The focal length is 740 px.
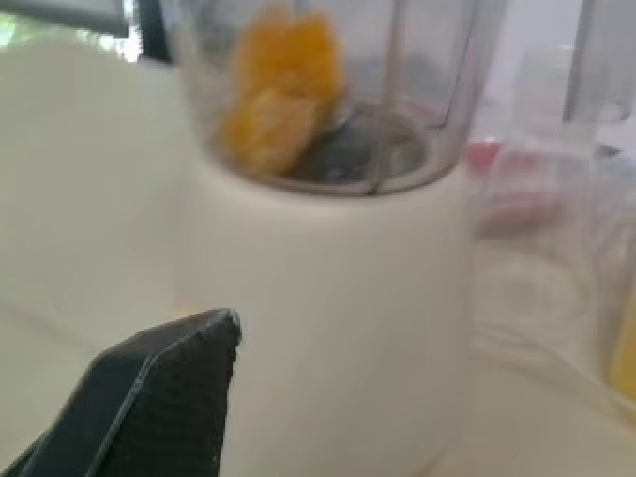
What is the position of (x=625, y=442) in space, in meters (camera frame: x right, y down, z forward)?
(0.154, 0.102, 0.348)

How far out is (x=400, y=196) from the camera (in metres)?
0.249

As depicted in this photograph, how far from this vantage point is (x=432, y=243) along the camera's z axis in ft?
0.838

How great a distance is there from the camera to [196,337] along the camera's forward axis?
88 millimetres

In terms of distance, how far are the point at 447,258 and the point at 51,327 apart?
243 mm

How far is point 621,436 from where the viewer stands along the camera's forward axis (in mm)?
352

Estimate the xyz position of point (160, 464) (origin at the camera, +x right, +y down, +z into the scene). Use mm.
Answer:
(-16, 23, 74)

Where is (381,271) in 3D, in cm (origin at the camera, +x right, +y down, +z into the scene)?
(2.2, 1.2, 25.4)

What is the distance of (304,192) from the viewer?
25.0 cm

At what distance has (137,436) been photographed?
70mm

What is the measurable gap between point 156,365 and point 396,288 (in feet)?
0.609

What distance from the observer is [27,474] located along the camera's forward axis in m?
0.065

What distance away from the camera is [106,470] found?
6.4cm

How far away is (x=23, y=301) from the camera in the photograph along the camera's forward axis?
428mm
